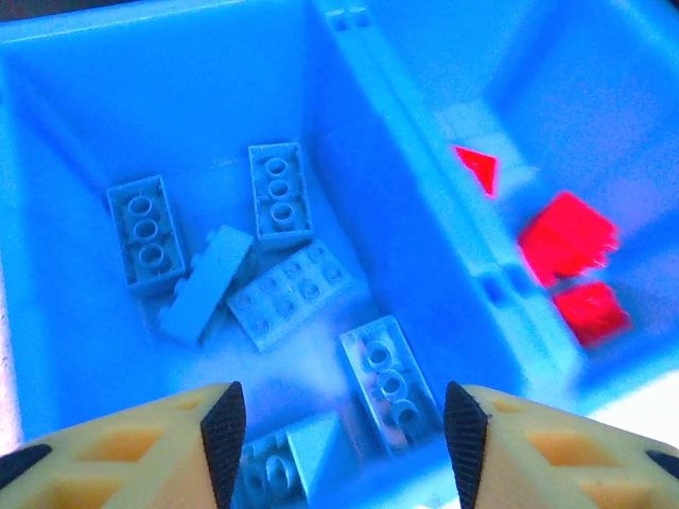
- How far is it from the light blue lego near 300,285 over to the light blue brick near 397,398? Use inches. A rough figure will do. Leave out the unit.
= 3
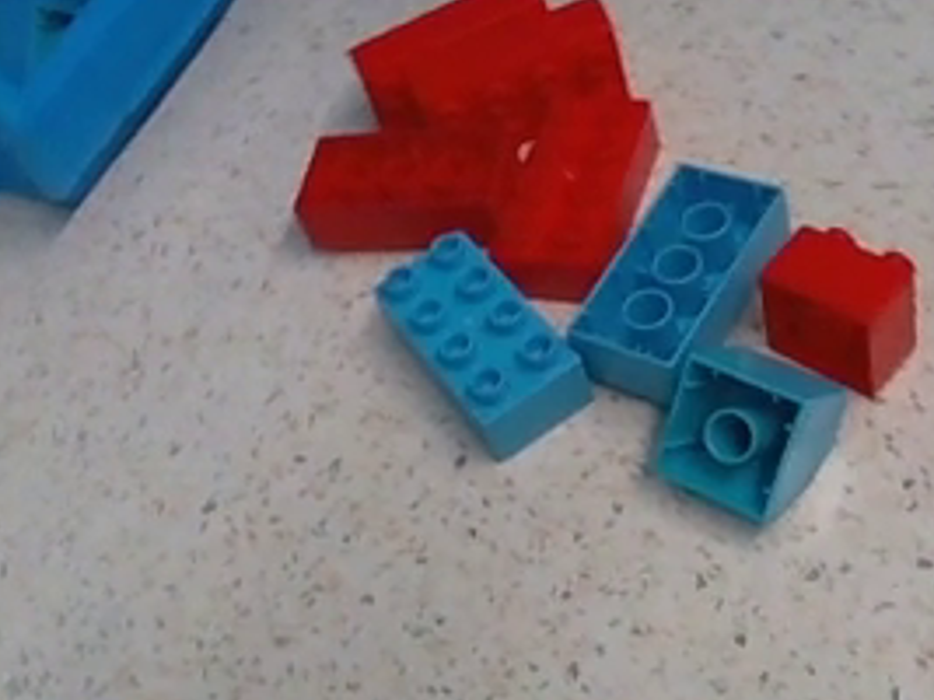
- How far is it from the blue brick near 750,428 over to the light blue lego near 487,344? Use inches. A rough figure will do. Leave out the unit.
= 3
